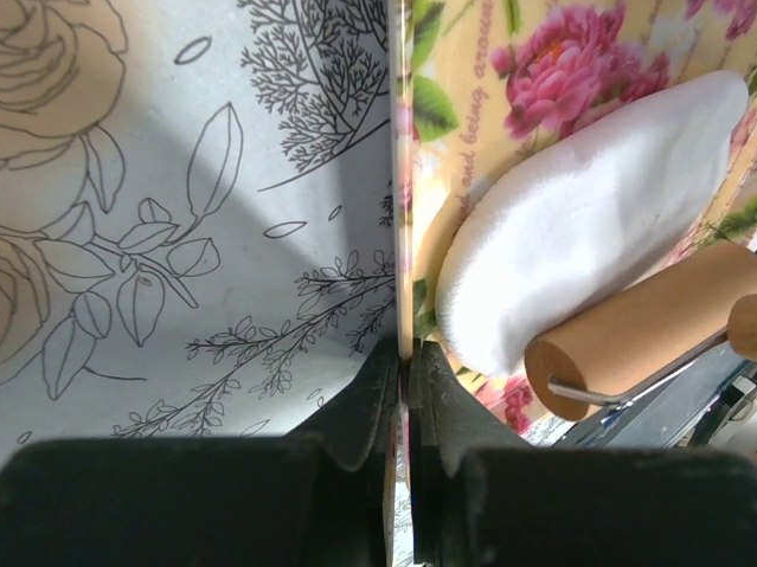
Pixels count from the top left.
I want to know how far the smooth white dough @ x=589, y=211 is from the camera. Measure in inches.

5.7 inches

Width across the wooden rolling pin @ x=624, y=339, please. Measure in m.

0.028 meters

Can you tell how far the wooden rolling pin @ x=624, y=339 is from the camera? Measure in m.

0.168 meters

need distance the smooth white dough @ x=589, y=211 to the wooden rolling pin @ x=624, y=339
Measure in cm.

4.9 centimeters

